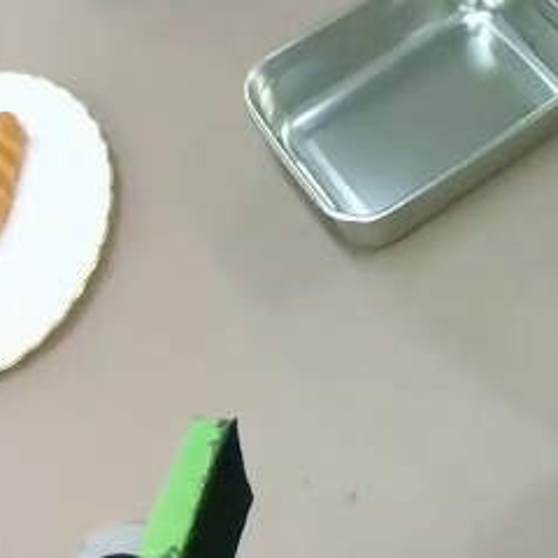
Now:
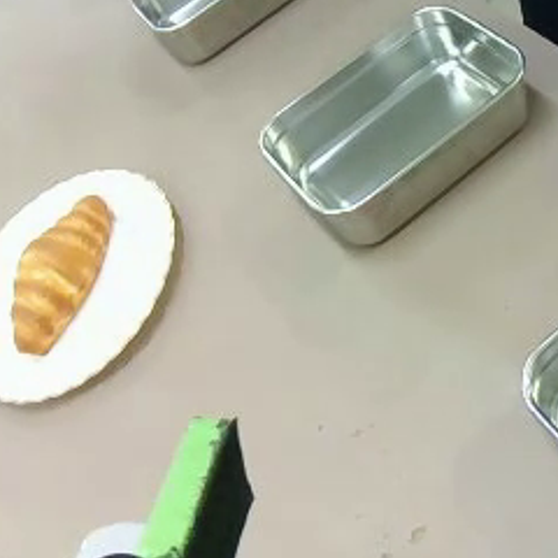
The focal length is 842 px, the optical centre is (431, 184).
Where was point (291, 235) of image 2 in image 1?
[268, 211]
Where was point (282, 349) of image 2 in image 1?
[256, 368]
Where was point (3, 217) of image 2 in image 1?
out of view
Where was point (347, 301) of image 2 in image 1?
[341, 315]
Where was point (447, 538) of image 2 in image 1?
out of view
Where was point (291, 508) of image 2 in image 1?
out of view
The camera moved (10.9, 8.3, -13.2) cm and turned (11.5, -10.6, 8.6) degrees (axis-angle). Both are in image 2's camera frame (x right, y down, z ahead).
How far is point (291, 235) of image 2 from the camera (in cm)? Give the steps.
In image 1: (268, 211)
Lens distortion: small
Without the rotation = (268, 211) rotated by (-11.5, 10.6, -8.6) degrees = (442, 394)
Shift in y = 394 - 235 = 159 px
Pixels from centre = 394 - 184 = 210 px
Depth = (focal length * move down - pixels from centre * move ahead) / shift = (842 * 8.3 - 210 * (-13.2)) / 159 = (6988.6 - (-2772)) / 159 = 9760.6 / 159 = 61.4 cm
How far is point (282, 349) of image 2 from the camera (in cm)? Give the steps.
In image 1: (256, 368)
Lens distortion: too large to triangulate
Estimated depth: about 55.6 cm
